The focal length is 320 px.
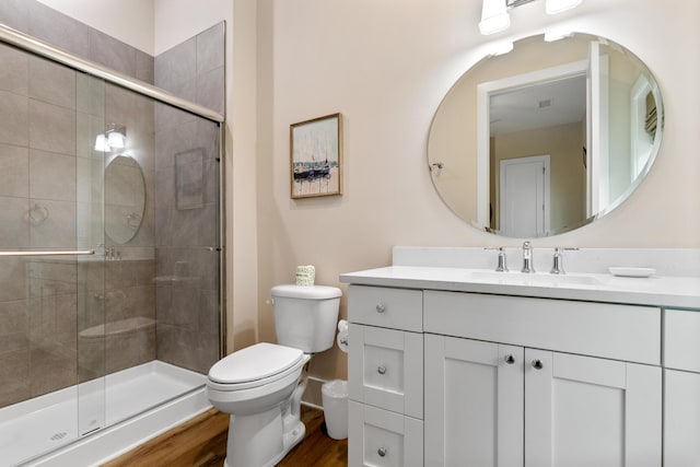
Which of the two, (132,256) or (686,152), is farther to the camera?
(132,256)

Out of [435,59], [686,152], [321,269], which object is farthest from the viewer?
[321,269]

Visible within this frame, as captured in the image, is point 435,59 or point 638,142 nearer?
point 638,142

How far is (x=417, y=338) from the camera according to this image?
112cm

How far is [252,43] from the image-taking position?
2166 mm

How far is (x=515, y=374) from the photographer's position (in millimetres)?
957

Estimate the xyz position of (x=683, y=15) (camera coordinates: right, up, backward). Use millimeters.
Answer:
(1195, 781, -1147)

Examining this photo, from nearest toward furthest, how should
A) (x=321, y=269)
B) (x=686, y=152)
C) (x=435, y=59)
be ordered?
(x=686, y=152) → (x=435, y=59) → (x=321, y=269)

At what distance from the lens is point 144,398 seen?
1.86 metres

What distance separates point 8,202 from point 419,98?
86.9 inches

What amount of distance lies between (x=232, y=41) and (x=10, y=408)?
2.45 m

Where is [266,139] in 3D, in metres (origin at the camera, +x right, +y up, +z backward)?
(-0.56, 0.63, -2.15)

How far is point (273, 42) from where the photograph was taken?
2.11m

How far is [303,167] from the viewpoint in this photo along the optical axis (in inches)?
77.7

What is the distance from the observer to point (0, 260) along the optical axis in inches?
66.2

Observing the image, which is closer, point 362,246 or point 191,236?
point 362,246

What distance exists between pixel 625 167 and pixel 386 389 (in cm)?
124

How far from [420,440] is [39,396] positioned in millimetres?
2148

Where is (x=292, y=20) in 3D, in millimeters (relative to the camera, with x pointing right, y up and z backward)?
(-364, 1352, -2027)

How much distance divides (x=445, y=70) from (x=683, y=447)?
5.11ft

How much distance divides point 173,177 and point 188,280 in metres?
0.72

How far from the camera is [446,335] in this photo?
107cm

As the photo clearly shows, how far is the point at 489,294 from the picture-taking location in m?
1.00
